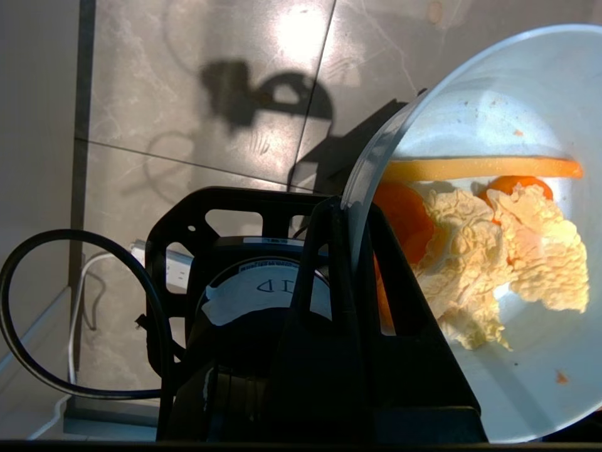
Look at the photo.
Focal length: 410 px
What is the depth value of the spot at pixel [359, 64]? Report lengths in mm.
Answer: ~726 millimetres
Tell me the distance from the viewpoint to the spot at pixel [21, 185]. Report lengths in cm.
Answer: ~52.0 centimetres
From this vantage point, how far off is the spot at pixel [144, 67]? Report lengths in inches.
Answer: ~27.7 inches
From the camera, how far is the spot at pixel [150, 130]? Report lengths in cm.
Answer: ~74.1 centimetres
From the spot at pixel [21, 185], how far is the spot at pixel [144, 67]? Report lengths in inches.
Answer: ~11.8 inches
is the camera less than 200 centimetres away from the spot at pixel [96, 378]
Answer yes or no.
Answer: yes
